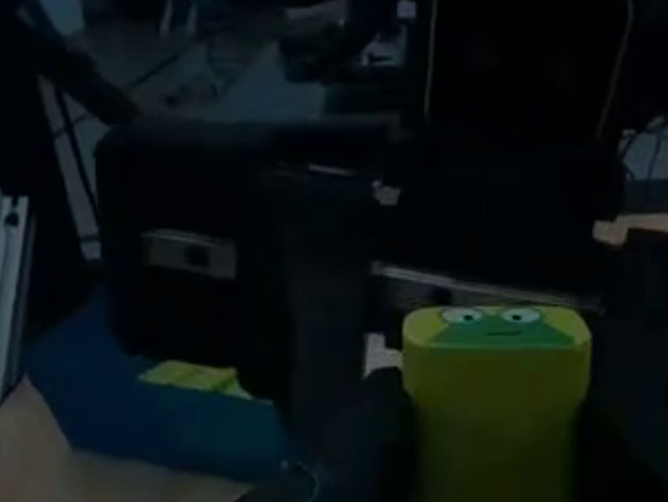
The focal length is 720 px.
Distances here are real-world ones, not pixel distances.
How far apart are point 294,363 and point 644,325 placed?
2.80 inches

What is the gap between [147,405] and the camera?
0.414m

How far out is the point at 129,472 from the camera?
440 millimetres

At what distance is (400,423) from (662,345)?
0.080m

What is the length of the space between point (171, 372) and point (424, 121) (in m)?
0.350

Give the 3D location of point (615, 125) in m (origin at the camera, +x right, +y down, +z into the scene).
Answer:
(0.068, -0.030, 0.167)

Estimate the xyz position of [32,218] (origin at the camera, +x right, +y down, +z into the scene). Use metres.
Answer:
(-0.221, -0.023, 0.564)

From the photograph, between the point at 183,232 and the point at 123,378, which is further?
the point at 123,378

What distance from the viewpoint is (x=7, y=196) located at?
1.874 ft

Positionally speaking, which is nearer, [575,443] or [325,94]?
[575,443]

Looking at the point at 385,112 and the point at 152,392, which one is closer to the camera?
the point at 152,392

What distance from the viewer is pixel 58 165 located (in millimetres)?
567

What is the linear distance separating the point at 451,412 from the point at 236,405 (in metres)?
0.311

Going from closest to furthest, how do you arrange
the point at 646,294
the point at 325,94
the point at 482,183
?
1. the point at 646,294
2. the point at 482,183
3. the point at 325,94

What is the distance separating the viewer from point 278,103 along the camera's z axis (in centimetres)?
95.5

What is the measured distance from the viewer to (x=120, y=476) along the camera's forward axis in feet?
1.434

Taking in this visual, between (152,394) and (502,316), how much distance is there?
34.2cm

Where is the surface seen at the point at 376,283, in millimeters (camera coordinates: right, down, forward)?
(11, 8, 171)

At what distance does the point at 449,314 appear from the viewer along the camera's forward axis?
0.097 meters

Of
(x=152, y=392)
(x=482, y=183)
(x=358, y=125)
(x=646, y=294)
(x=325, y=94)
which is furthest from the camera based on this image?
(x=325, y=94)

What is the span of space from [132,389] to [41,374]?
0.065m

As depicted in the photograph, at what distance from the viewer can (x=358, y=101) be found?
0.908 metres

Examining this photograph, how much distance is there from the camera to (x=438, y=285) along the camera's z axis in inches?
6.69
